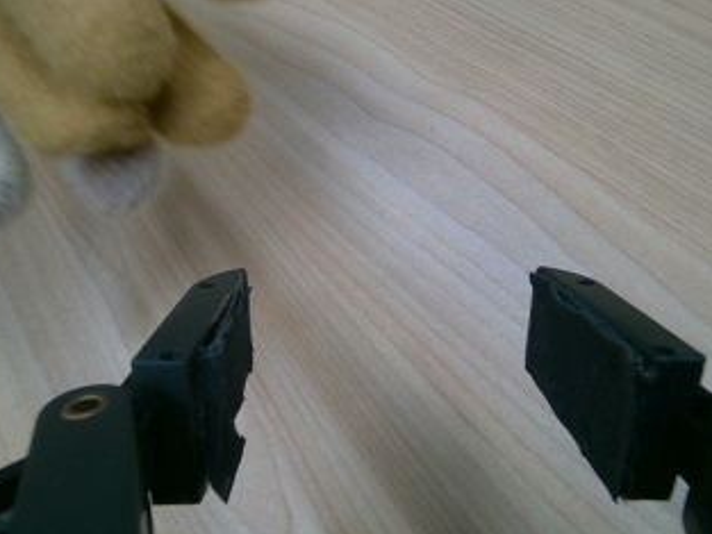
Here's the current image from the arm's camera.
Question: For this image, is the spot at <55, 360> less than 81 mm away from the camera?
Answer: no

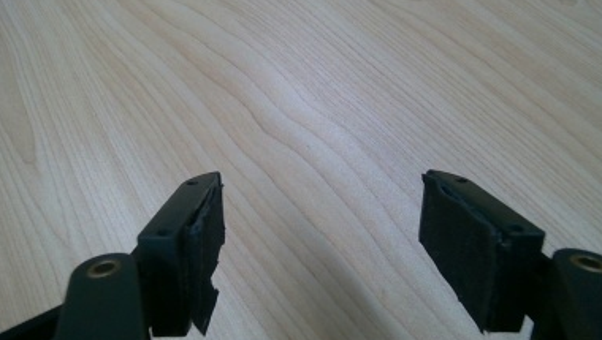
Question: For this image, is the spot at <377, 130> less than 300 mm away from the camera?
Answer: yes

